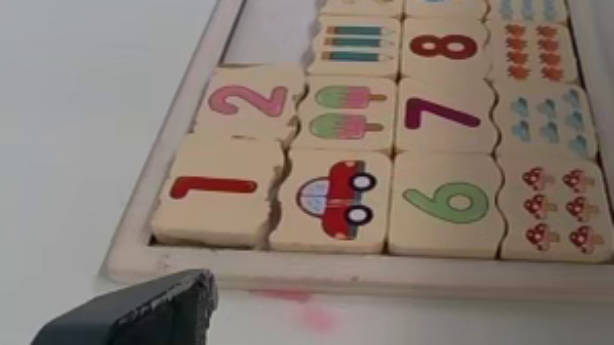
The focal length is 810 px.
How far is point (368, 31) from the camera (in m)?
0.268
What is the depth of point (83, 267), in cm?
18.9
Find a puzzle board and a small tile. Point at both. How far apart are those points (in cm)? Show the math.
Puzzle board: at (434, 142), depth ≈ 22.5 cm
Small tile: at (442, 200), depth ≈ 20.8 cm
Gap across the image ≈ 1.6 cm
Depth gap = 22.5 - 20.8 = 1.7 cm
Straight-line distance = sqrt(gap across the image^2 + depth gap^2) = sqrt(1.6^2 + 1.7^2) = 2.3 cm
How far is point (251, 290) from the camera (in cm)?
18.7
